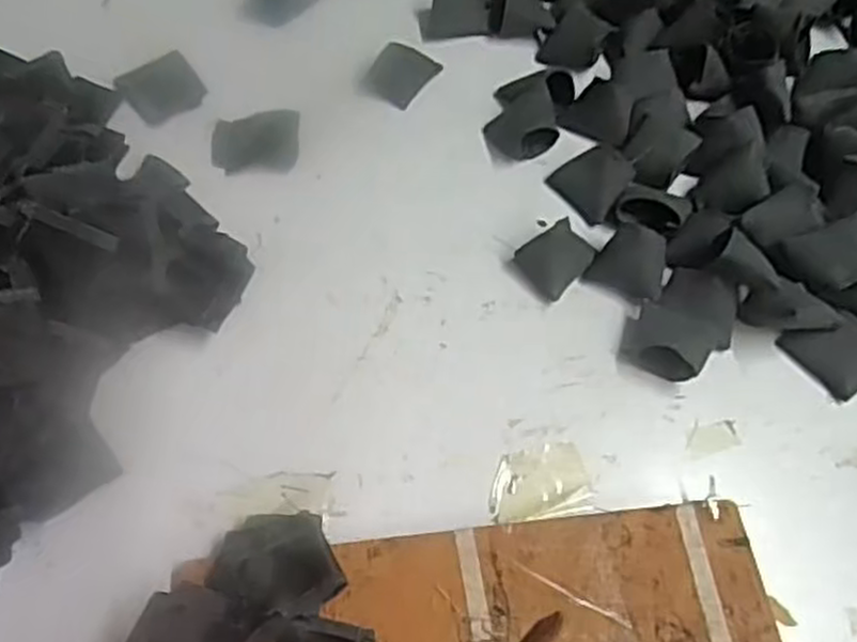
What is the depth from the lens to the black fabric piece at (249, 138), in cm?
51.9
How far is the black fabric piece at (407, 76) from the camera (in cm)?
53.1
